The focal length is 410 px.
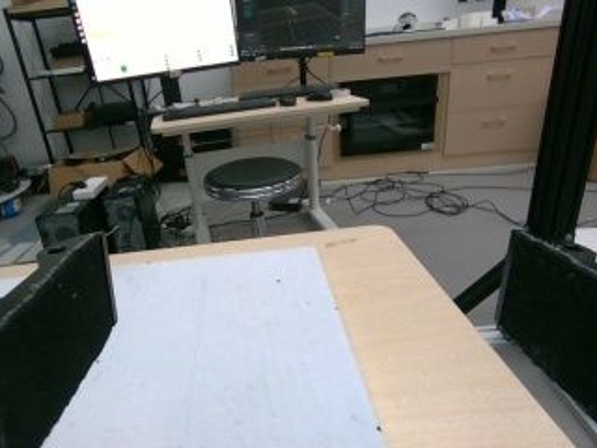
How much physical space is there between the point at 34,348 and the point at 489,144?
2887 millimetres

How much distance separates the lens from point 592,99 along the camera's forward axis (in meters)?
0.952

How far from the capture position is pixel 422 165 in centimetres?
268.9

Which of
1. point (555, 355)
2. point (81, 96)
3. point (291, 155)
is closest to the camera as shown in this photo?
point (555, 355)

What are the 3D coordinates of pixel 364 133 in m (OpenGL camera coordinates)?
(0.412, 0.573, -2.616)

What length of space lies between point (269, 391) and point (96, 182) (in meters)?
1.688

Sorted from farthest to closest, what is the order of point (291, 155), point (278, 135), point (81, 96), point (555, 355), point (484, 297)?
point (81, 96) → point (278, 135) → point (291, 155) → point (484, 297) → point (555, 355)

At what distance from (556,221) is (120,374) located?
112.2 centimetres

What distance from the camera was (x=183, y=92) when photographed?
288.6 centimetres

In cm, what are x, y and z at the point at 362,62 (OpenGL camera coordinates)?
(36.8, 93.9, -239.6)

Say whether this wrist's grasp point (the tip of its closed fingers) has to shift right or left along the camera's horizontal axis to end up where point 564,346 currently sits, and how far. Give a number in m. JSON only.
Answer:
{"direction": "right", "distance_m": 0.051}

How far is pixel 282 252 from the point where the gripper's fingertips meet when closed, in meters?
0.343

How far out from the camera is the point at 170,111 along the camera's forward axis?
57.64 inches

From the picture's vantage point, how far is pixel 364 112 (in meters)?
2.561

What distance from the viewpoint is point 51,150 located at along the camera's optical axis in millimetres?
2980

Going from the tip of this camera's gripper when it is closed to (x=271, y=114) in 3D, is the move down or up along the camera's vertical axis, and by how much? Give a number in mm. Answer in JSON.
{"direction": "up", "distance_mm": 396}

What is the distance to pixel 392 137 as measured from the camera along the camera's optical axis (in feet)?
8.644

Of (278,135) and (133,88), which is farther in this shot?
(133,88)

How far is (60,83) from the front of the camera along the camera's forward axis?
9.773ft

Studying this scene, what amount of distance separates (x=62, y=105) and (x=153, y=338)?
3.395 m

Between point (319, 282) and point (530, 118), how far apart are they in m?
2.657

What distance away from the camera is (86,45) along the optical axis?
1.523m

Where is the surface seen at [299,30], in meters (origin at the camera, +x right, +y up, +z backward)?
(0.001, 0.820, -1.723)

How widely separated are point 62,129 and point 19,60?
0.512 m

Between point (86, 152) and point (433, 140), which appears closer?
point (433, 140)

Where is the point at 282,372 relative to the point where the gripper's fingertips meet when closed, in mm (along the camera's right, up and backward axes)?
(-10, -98, -177)

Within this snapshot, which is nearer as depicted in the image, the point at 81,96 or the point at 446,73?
the point at 446,73
